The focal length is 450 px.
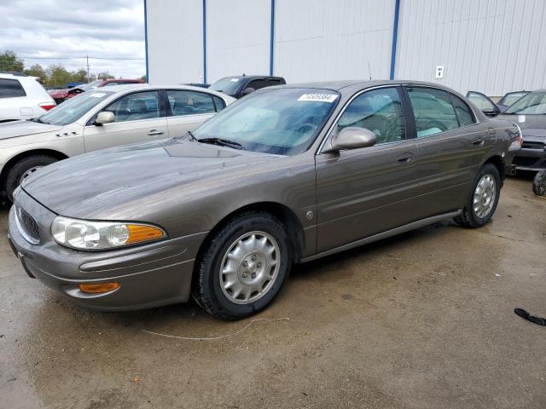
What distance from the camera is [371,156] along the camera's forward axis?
3.56 m

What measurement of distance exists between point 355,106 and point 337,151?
1.65 feet

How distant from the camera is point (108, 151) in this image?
3.72 m

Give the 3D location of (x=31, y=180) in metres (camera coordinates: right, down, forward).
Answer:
(-1.75, -0.18, 3.29)

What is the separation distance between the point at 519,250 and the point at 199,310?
3.15 m

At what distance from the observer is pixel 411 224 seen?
411 cm

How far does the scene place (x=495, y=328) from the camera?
2979 millimetres

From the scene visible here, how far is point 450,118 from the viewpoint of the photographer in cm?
442

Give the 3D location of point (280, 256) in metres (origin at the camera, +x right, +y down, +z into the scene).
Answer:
(0.05, 0.36, 3.15)

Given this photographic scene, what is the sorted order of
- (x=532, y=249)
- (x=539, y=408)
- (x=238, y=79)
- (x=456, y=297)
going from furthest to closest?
(x=238, y=79) → (x=532, y=249) → (x=456, y=297) → (x=539, y=408)

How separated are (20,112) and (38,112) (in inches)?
11.3

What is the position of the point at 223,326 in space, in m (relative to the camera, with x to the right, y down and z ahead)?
(-0.32, 0.80, 2.96)

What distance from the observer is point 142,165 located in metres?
3.11

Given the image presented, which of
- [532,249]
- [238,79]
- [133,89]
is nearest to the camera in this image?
[532,249]

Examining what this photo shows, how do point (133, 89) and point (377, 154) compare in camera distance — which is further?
point (133, 89)

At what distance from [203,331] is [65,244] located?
1.00 m

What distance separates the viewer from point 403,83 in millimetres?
4078

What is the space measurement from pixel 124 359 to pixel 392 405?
150 cm

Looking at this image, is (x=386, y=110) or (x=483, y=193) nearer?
(x=386, y=110)

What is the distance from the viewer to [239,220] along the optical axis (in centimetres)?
288

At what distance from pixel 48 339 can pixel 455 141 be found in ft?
12.2

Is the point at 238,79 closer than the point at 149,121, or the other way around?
the point at 149,121

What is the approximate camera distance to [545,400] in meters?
2.30
